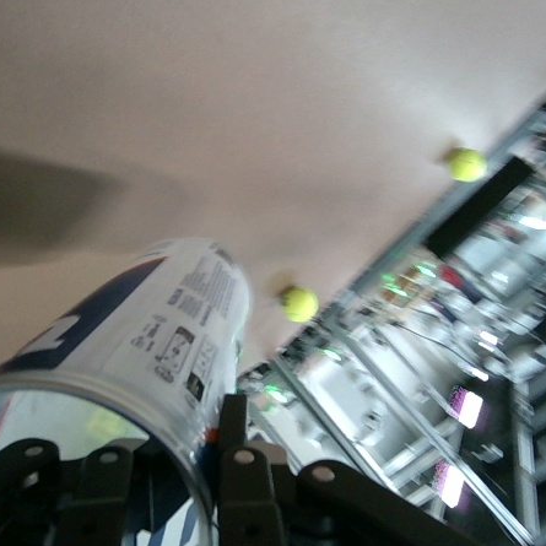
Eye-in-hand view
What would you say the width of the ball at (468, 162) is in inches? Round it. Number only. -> 3
